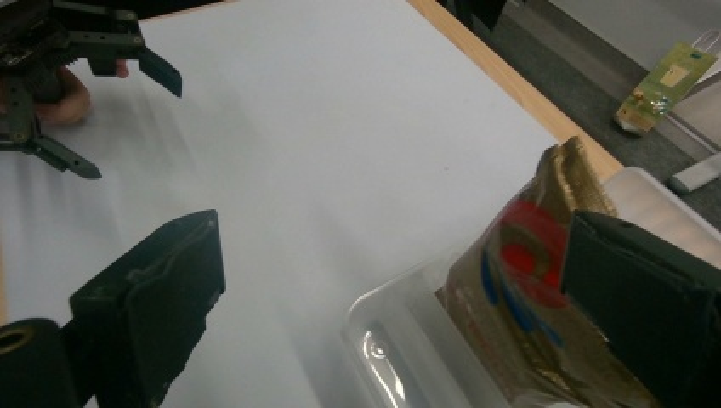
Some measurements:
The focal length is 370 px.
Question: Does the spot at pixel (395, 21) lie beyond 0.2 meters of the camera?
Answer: Yes.

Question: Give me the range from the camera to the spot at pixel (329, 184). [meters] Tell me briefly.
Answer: Measured from the camera, the spot at pixel (329, 184) is 0.340 meters away.

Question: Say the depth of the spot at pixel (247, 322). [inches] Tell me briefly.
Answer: Measured from the camera, the spot at pixel (247, 322) is 10.7 inches away.

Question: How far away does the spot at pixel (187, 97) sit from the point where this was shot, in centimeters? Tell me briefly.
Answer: The spot at pixel (187, 97) lies at roughly 38.6 centimeters from the camera.

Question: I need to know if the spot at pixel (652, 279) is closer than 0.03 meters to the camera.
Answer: No.

